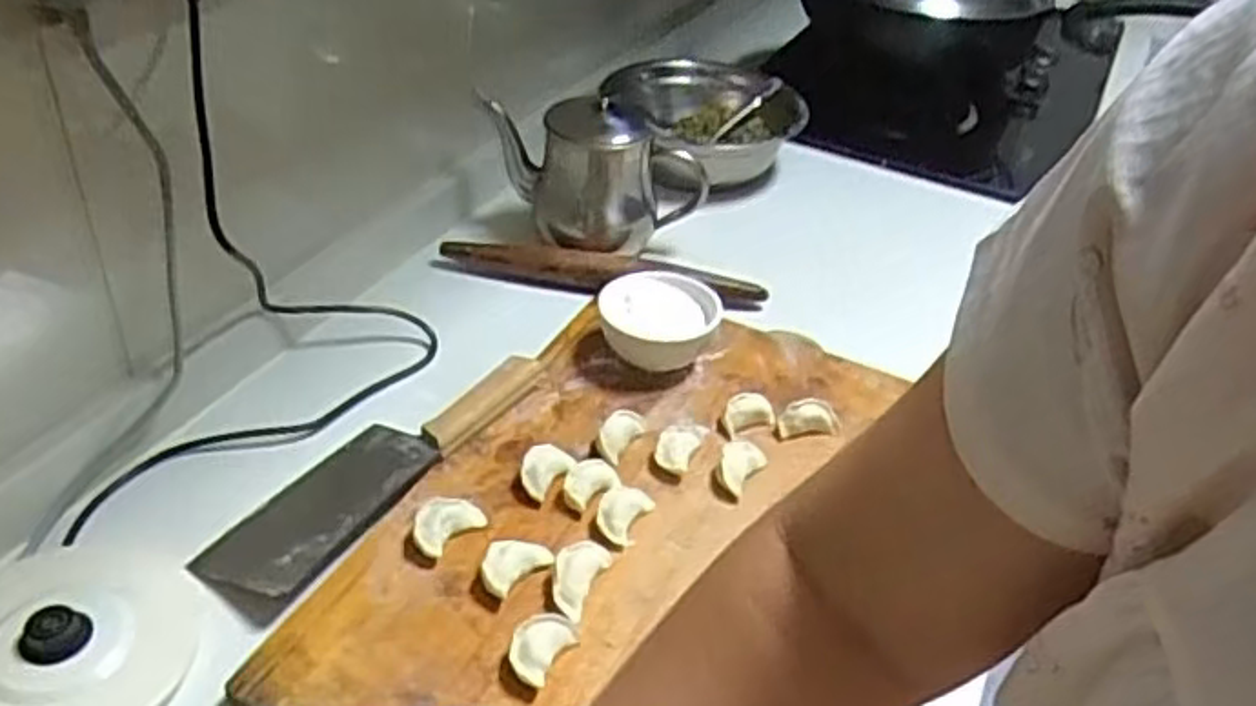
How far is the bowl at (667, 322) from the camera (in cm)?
82.5
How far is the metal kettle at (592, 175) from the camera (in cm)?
98.1
